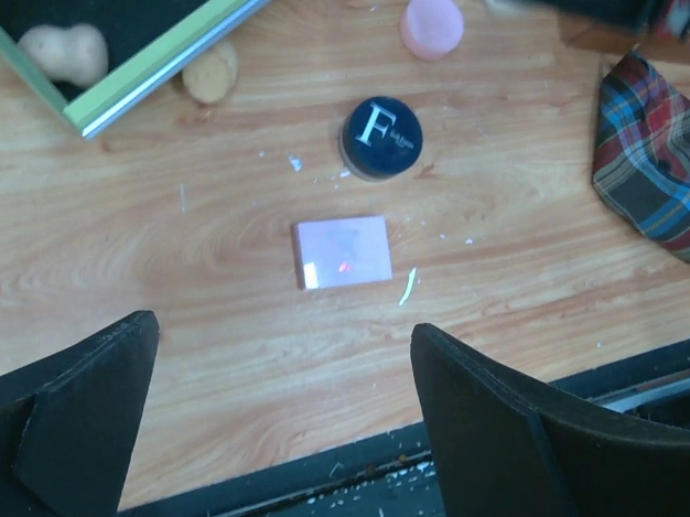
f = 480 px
The navy compact is roughly 2.6 inches across.
Taking depth into account, the navy compact at (380, 137) and the table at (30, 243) are 10.6 inches apart.
